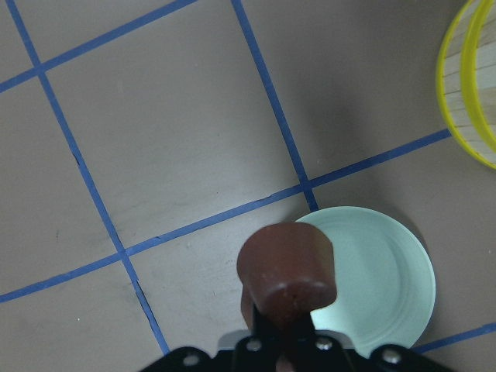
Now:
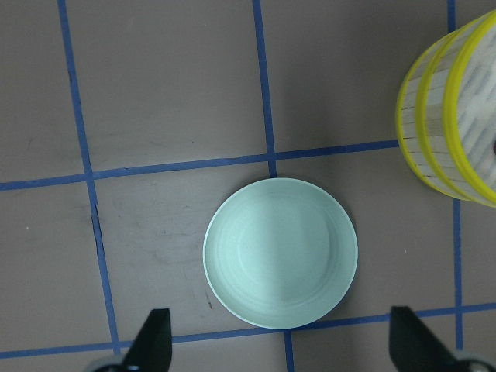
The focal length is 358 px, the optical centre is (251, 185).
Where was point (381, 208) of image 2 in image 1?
[448, 210]
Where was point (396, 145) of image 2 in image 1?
[447, 135]
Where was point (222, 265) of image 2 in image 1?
hidden
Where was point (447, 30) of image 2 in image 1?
out of view
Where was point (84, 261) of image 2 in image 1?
[142, 339]
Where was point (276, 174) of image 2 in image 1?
[316, 204]
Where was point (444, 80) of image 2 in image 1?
[495, 58]
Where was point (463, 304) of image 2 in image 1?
out of view
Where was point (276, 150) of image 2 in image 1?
[309, 178]
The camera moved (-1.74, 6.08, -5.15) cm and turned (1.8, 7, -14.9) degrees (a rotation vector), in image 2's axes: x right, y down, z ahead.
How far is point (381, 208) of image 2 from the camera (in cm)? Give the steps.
Same point in image 1: (448, 210)
Lens distortion: small
With the camera's turn undone = (448, 210) rotated by (-1.8, -7, 14.9) degrees = (382, 261)
Parallax in y = 261 - 208 = 53 px
Pixels from centre = 261 - 185 = 76 px
Depth = (focal length · move down - pixels from centre · move ahead) / parallax = (358 · 6.08 - 76 · (-5.15)) / 53 = (2176.64 - (-391.4)) / 53 = 2568.04 / 53 = 48.5 cm
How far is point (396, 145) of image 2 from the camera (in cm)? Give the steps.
Same point in image 1: (447, 135)
Lens distortion: small
With the camera's turn undone = (447, 135) rotated by (-1.8, -7, 14.9) degrees = (398, 192)
Parallax in y = 192 - 145 = 47 px
Pixels from centre = 192 - 185 = 7 px
Depth = (focal length · move down - pixels from centre · move ahead) / parallax = (358 · 6.08 - 7 · (-5.15)) / 47 = (2176.64 - (-36.05)) / 47 = 2212.69 / 47 = 47.1 cm
